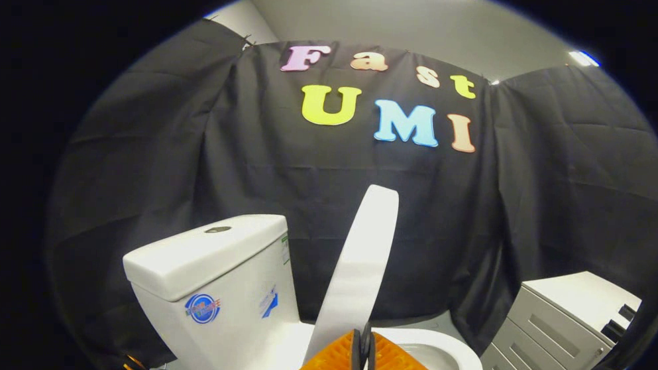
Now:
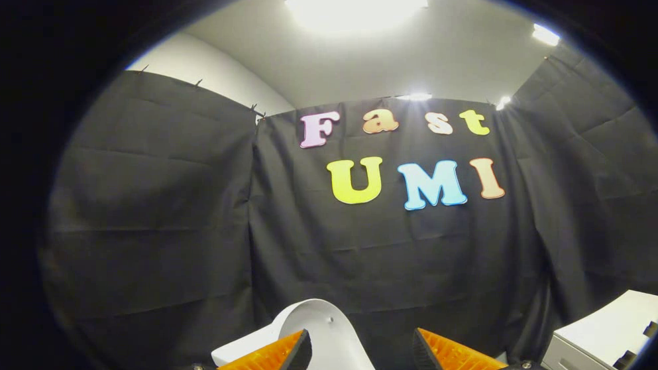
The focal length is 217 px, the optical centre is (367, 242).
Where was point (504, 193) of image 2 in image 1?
[474, 151]
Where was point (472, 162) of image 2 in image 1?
[451, 116]
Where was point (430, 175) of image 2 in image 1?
[406, 114]
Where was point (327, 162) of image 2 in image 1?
[304, 85]
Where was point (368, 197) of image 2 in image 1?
[338, 120]
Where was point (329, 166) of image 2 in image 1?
[305, 88]
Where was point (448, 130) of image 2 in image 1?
[436, 84]
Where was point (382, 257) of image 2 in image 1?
[338, 182]
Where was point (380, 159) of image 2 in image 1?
[359, 91]
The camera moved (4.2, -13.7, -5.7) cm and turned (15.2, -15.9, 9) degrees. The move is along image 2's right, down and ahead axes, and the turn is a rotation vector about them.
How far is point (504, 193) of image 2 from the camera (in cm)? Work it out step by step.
In image 1: (474, 151)
Lens distortion: too large to triangulate
Depth ≈ 109.3 cm
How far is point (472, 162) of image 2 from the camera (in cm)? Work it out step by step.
In image 1: (451, 116)
Lens distortion: too large to triangulate
Depth ≈ 114.6 cm
